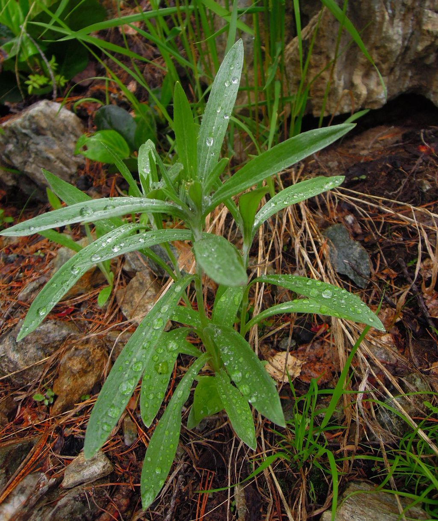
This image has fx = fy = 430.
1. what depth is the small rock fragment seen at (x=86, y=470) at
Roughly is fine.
21 cm
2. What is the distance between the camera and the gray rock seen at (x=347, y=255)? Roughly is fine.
26 cm
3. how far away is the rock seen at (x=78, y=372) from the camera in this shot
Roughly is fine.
24 cm
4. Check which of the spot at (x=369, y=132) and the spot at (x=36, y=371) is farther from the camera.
The spot at (x=369, y=132)
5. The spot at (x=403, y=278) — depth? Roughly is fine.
25 cm
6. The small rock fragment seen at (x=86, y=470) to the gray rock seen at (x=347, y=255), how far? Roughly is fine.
18 cm
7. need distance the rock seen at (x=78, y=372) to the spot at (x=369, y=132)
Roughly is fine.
27 cm
